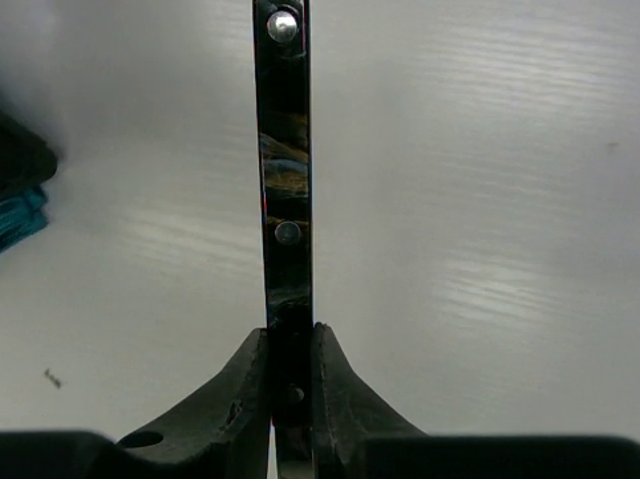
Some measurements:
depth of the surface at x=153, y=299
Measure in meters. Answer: 0.254 meters.
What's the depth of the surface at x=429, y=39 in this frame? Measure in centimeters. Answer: 21.1 centimeters.
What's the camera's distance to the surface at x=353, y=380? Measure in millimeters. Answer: 102 millimeters.
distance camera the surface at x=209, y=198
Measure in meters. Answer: 0.238 meters.
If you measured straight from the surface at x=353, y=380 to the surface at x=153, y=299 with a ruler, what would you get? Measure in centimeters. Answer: 17.6 centimeters.
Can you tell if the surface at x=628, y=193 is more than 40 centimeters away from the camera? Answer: No.
